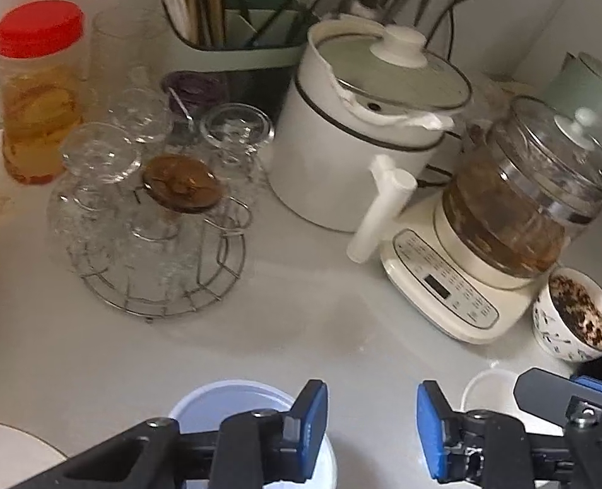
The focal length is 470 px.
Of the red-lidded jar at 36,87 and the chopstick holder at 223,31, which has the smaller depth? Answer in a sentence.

Of the red-lidded jar at 36,87 and the chopstick holder at 223,31, the camera is closer to the red-lidded jar.

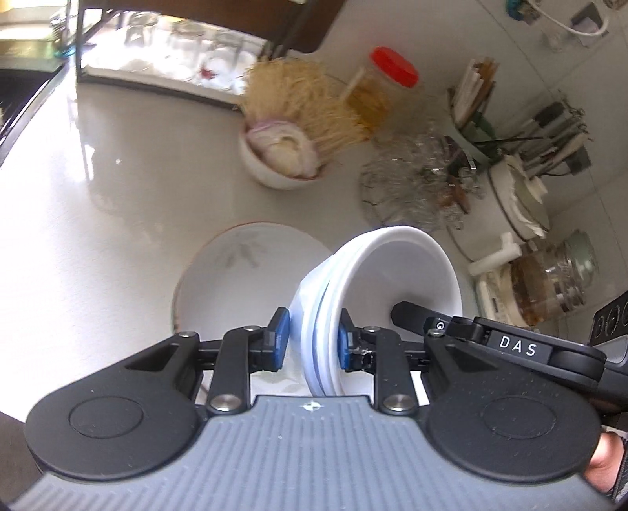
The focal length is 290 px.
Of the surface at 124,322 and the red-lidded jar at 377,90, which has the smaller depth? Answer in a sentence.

Of the surface at 124,322 and the red-lidded jar at 377,90, the camera is closer to the surface at 124,322.

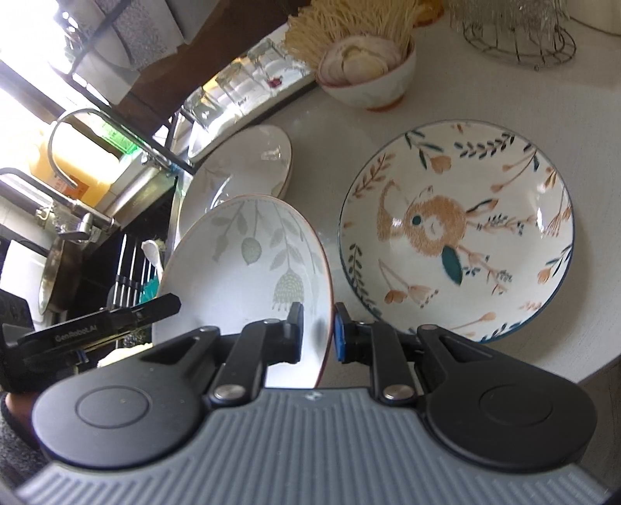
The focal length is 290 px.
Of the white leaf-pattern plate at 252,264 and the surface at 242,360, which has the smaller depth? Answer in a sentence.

Of the white leaf-pattern plate at 252,264 and the surface at 242,360, the camera is closer to the surface at 242,360.

